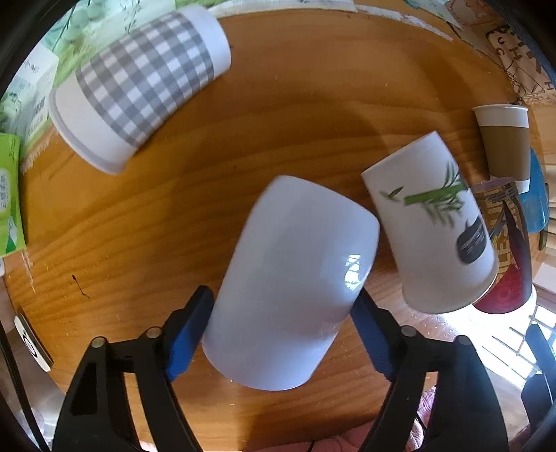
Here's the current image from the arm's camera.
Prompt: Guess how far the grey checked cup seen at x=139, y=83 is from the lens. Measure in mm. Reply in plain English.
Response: 60 millimetres, roughly.

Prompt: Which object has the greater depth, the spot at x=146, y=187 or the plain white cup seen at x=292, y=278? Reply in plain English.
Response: It would be the spot at x=146, y=187.

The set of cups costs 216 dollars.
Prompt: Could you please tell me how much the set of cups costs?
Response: The set of cups costs 216 dollars.

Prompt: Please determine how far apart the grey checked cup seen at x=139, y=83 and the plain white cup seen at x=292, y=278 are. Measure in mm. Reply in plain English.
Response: Just about 105 millimetres.

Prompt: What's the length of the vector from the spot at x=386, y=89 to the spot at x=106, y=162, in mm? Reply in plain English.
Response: It's about 185 millimetres.

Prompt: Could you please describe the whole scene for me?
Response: A dark two-fingered gripper is positioned around a plain white cup over a brown wooden surface. A checked cup lies at the upper left, and a white cup with a green leafy design is on the right. More cups and various colourful items are gathered around the edges.

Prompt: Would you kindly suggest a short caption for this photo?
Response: Robot gripper reaching for a cup

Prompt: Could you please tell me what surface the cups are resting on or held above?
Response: A brown wooden surface

